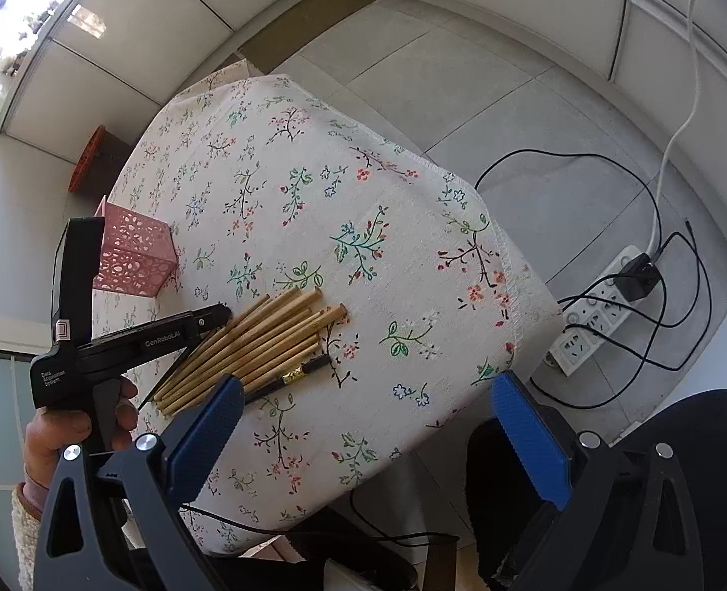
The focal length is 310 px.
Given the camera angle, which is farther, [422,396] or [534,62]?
[534,62]

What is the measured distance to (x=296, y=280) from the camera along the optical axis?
23.5 cm

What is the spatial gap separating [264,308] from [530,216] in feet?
1.300

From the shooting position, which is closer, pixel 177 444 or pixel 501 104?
pixel 177 444

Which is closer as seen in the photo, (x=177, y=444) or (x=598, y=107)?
(x=177, y=444)

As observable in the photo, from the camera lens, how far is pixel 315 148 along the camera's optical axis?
248mm

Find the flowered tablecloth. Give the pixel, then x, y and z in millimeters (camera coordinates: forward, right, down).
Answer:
(324,185), at (237, -32, -88)

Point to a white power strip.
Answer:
(595, 321)

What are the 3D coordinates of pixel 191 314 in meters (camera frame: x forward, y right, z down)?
(0.212, -0.133, 0.015)

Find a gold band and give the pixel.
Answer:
[294,376]

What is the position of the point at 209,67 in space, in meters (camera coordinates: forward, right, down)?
(0.860, -0.611, -0.892)

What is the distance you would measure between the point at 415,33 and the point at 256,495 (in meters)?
0.912

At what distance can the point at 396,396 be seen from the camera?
192 mm

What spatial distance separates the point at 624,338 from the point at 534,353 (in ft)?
0.957

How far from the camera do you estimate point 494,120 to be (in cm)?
45.2

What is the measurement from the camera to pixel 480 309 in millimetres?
179

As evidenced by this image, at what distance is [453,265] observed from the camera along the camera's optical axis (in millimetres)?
188

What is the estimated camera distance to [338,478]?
0.649 ft

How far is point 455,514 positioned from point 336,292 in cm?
42.7

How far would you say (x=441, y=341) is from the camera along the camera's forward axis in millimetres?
185

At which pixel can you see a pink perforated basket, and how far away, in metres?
(133, 256), 0.253 metres
